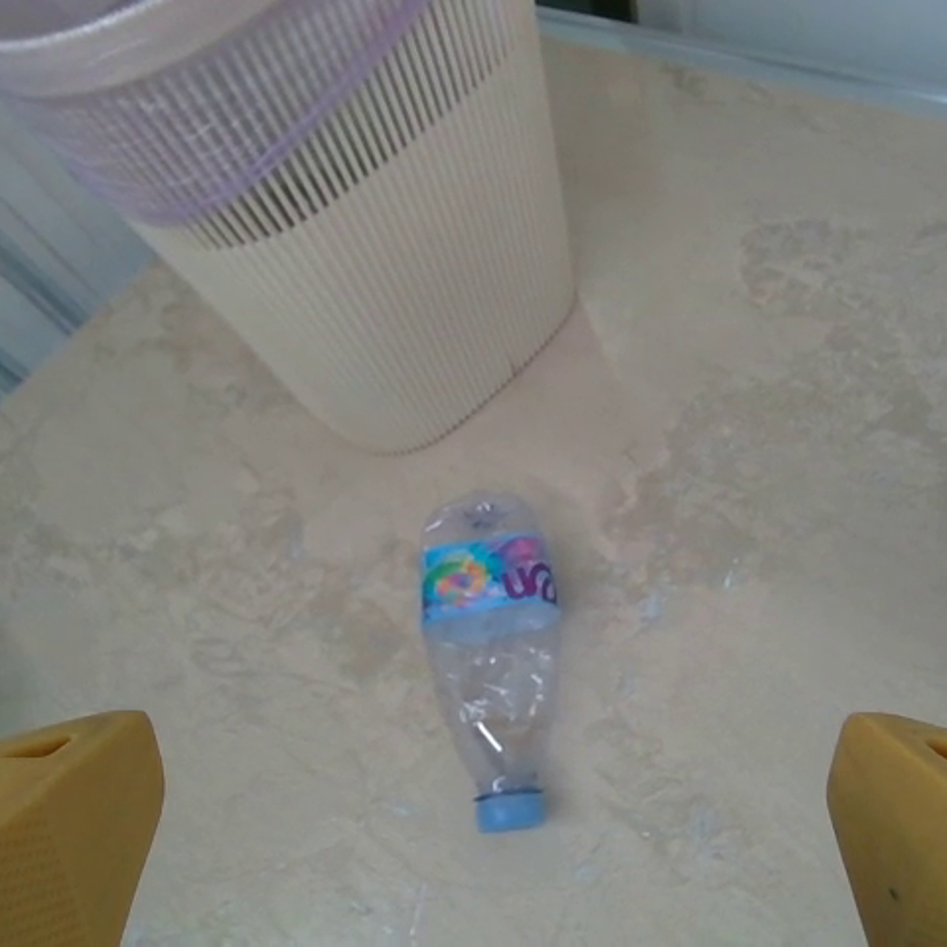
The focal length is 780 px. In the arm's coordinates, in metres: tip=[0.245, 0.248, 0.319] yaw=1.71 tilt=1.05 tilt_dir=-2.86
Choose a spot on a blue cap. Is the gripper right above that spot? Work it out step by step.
Blue cap: at (508, 809)
Spot straight below the gripper: (664, 901)
Gap right in the image: about -0.064 m
Gap up in the image: about 0.035 m
Image right, in the arm's axes = (cos(yaw), sin(yaw)) = (cos(1.71), sin(1.71)) = (-0.139, 0.990)
Image up, in the arm's axes = (-sin(yaw), cos(yaw)) = (-0.990, -0.139)
Move = gap right * image right + gap up * image up = -0.064 * (-0.139, 0.990) + 0.035 * (-0.990, -0.139) = (-0.026, -0.068) m
New position = tip + move = (0.245, 0.248) + (-0.026, -0.068) = (0.219, 0.180) m
Distance to move = sqrt((-0.026)^2 + (-0.068)^2) = 0.073 m
Lined up (within 0.02 m)? 0.073 >= 0.02, so no
